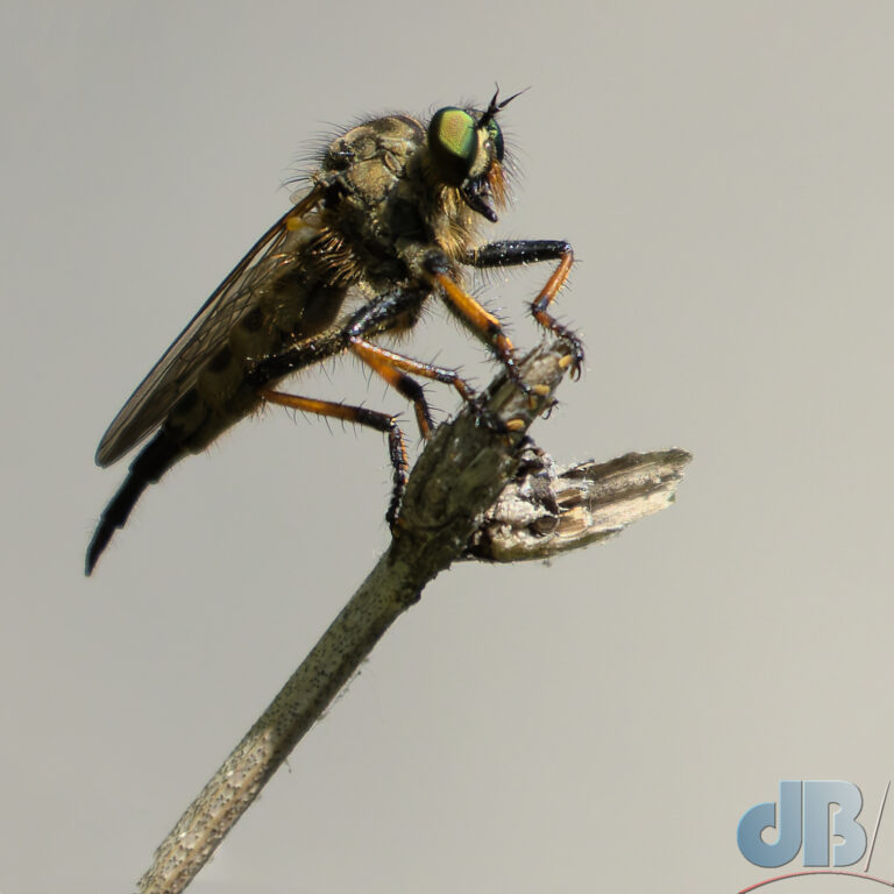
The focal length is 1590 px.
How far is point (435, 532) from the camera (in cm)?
3.9
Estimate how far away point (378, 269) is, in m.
0.05
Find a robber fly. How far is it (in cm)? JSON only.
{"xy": [341, 293], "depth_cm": 4.9}
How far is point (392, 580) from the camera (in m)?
0.04
